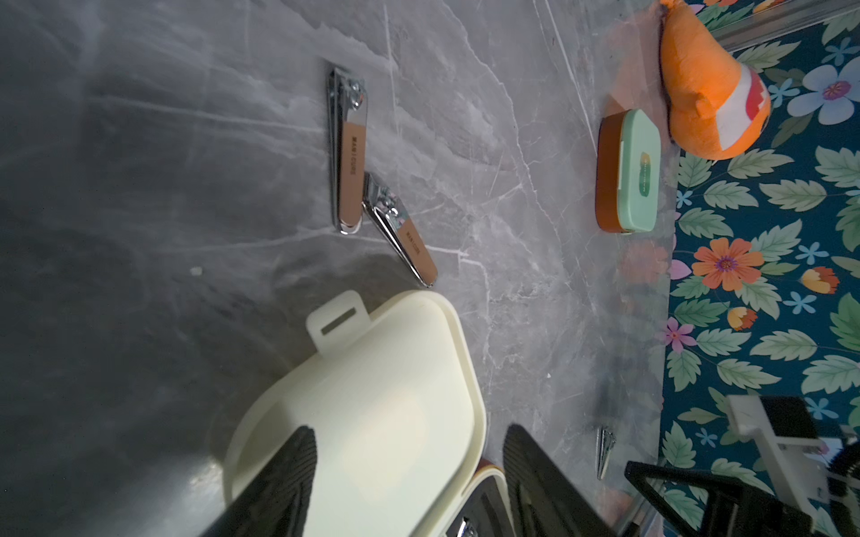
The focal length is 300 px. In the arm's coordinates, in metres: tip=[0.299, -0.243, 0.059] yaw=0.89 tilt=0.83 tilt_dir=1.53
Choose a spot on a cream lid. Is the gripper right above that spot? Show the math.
Cream lid: pixel (372, 372)
Spot straight below the gripper: (359, 403)
Offset right in the image ≈ 0.005 m
Offset up in the image ≈ 0.011 m
Image right, in the arm's axes = (cos(yaw), sin(yaw)) = (cos(0.89), sin(0.89)) = (0.629, 0.777)
Image up, in the arm's axes = (-sin(yaw), cos(yaw)) = (-0.777, 0.629)
Move = offset right · image right + offset up · image up = 0.005 · (0.629, 0.777) + 0.011 · (-0.777, 0.629) = (-0.005, 0.011) m
Goal = tip + move = (0.299, -0.243) + (-0.005, 0.011) = (0.294, -0.232) m
Length of the move = √((-0.005)² + 0.011²) = 0.012 m
Lined up (within 0.02 m)? 0.012 < 0.02, so yes
